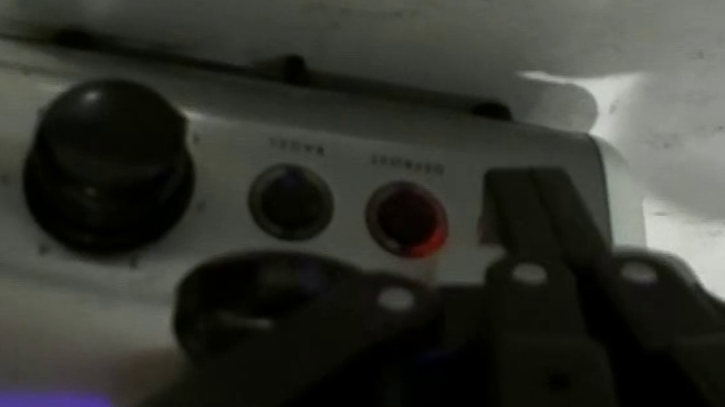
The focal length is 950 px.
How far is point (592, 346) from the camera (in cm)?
10.3
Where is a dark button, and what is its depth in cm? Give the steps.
Pixel: (289, 200)
Endpoints: (249, 202), (332, 202)
Span in the image = 332 − 249 = 83 px
True span ≈ 1.6 cm
Depth = focal length × true span ÷ span in the image = 950 × 1.6 ÷ 83 = 18.3 cm
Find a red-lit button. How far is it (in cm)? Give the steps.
Pixel: (408, 220)
Endpoints: (366, 219), (447, 219)
Span in the image = 447 − 366 = 81 px
True span ≈ 1.7 cm
Depth = focal length × true span ÷ span in the image = 950 × 1.7 ÷ 81 = 19.9 cm
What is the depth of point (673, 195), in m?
0.272
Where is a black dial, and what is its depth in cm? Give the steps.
Pixel: (109, 161)
Endpoints: (98, 79), (118, 253)
Span in the image = √((118 − 98)² + (253 − 79)²) = 175 px
True span ≈ 3.1 cm
Depth = focal length × true span ÷ span in the image = 950 × 3.1 ÷ 175 = 16.8 cm
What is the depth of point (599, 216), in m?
0.209
